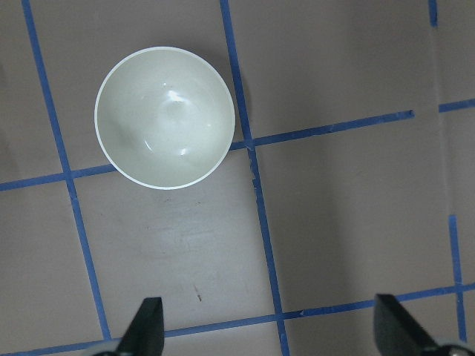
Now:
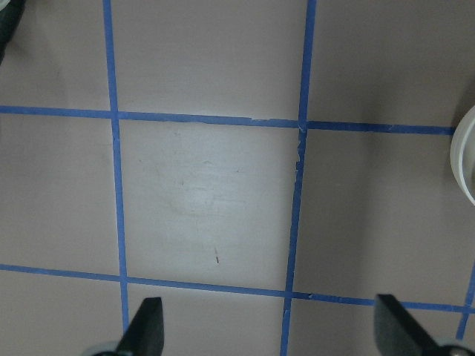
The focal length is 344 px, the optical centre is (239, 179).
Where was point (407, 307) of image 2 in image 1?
[402, 301]
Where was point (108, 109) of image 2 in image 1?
[61, 171]
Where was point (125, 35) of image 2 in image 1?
[63, 98]
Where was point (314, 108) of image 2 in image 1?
[256, 125]
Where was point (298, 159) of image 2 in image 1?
[254, 177]
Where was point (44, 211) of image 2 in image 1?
[15, 288]
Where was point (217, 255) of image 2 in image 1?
[198, 293]
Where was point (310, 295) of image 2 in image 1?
[301, 312]
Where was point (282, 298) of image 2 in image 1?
[274, 322]
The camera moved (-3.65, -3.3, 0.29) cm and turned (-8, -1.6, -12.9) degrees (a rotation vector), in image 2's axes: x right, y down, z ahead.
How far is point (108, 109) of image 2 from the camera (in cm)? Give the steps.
Same point in image 1: (61, 171)
Lens distortion: small
Corrected for the turn = (61, 171) rotated by (8, 1.6, 12.9) degrees = (81, 84)
Disparity in x = 81 - 108 = -27 px
Pixels from centre = 81 - 239 = -158 px
Depth = (focal length · move right - pixels from centre · move ahead) / disparity = (344 · (-3.65) - (-158) · 0.29) / (-27) = (-1255.6 - (-45.82)) / (-27) = -1209.78 / (-27) = 44.8 cm
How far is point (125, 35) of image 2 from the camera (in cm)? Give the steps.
Same point in image 1: (63, 98)
Lens distortion: small
Corrected for the turn = (63, 98) rotated by (8, 1.6, 12.9) degrees = (95, 9)
Disparity in x = 95 - 125 = -30 px
Pixels from centre = 95 - 239 = -144 px
Depth = (focal length · move right - pixels from centre · move ahead) / disparity = (344 · (-3.65) - (-144) · 0.29) / (-30) = (-1255.6 - (-41.76)) / (-30) = -1213.84 / (-30) = 40.5 cm
